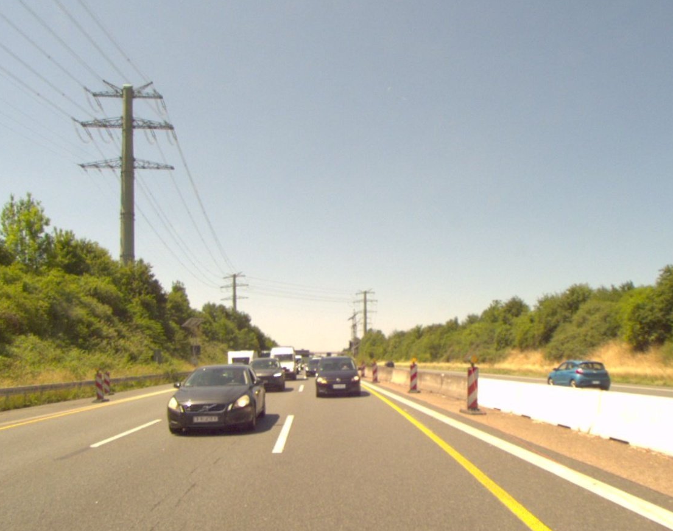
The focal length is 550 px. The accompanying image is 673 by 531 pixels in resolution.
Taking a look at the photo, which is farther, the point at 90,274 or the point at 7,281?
the point at 90,274

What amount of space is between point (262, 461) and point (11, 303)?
30.8 meters

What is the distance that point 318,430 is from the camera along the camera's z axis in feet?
39.9

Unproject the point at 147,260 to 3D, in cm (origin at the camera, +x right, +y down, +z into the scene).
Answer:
(-2351, -10, 7081)

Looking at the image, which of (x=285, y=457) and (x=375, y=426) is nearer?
(x=285, y=457)

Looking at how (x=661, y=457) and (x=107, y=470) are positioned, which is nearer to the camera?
(x=661, y=457)

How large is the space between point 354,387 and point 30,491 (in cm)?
1499

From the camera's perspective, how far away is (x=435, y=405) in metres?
17.2

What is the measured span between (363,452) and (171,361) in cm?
4786

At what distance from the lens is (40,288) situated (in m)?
39.9

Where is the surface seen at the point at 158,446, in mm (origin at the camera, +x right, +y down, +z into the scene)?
(-3496, 3577, 10481)

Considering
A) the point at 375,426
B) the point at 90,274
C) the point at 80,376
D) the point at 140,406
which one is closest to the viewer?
the point at 375,426

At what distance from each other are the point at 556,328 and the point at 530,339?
5448mm

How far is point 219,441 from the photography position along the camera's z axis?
10827mm

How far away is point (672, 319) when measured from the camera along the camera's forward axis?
43326 millimetres

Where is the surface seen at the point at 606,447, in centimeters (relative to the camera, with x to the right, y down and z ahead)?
(457, 308, 885)

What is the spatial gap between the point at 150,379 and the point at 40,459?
29.2 m

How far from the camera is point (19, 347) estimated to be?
30557 mm

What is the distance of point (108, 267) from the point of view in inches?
2317

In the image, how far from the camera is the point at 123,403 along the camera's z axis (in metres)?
22.2

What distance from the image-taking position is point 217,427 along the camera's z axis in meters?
10.9

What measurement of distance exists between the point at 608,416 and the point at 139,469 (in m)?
7.92

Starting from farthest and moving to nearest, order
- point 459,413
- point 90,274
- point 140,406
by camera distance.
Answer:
point 90,274, point 140,406, point 459,413
